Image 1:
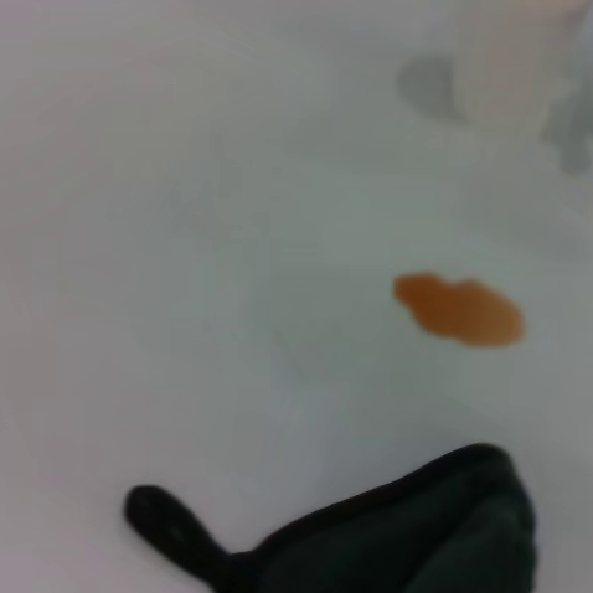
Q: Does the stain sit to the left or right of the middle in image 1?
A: right
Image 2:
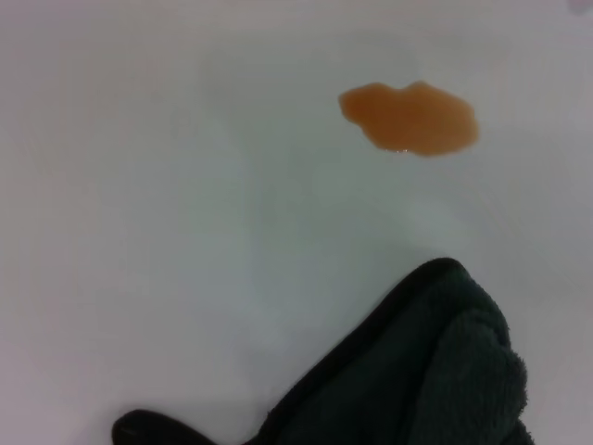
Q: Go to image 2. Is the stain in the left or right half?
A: right
